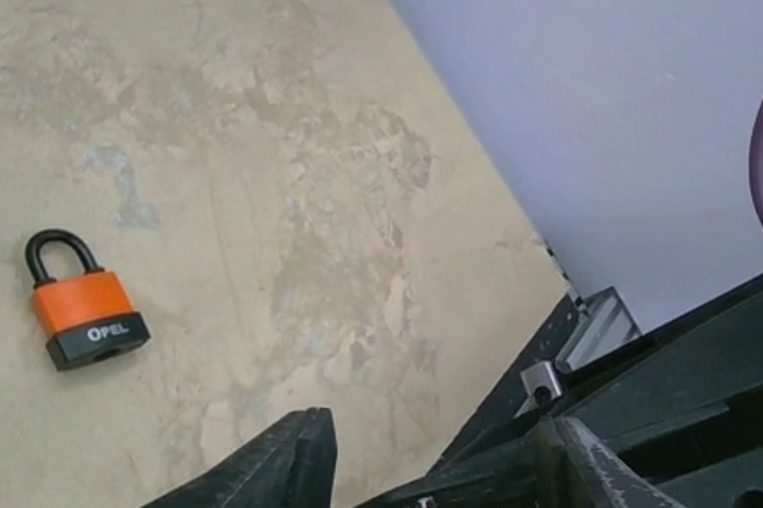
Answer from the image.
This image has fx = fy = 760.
Would swinging the camera right bring the orange-and-black padlock closer to the middle of the image? no
In a list sorted by increasing x-coordinate, would an object exactly at the image centre come before or after the orange-and-black padlock? after
